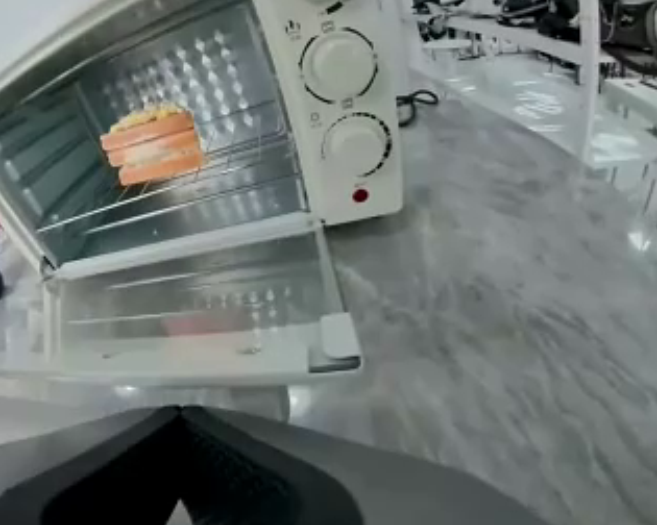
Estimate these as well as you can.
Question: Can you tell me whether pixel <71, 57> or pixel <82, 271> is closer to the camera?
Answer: Pixel <71, 57>.

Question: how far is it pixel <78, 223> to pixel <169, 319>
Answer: Roughly 233 mm.

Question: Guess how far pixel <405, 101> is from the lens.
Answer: Roughly 547 mm.

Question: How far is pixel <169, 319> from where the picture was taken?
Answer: Roughly 249 mm.

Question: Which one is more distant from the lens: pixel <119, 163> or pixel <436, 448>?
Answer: Pixel <119, 163>.

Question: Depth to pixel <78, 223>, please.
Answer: Roughly 325 mm.

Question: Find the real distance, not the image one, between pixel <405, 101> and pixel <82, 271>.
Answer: Roughly 578 mm.

